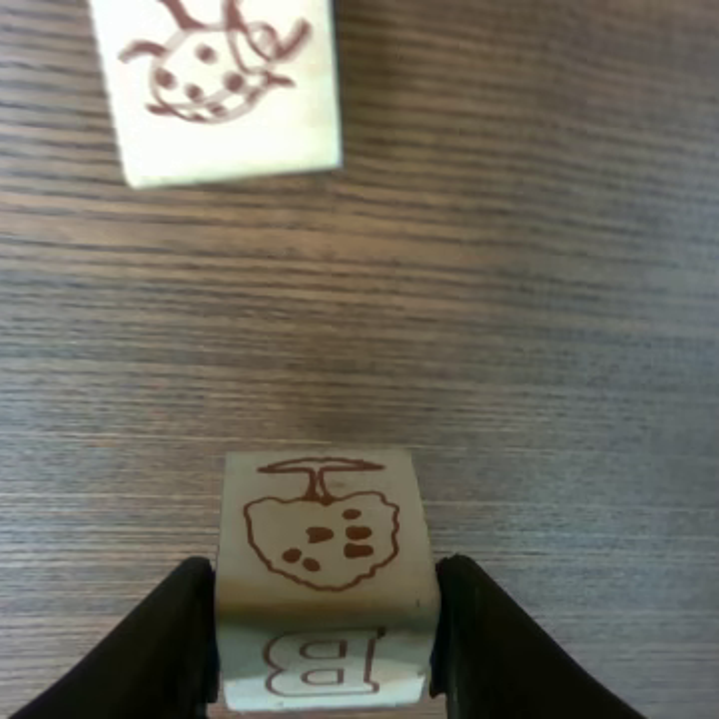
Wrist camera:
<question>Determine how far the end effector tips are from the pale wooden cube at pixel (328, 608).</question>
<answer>1.0 centimetres</answer>
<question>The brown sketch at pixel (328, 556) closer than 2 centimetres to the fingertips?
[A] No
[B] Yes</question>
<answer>[B]</answer>
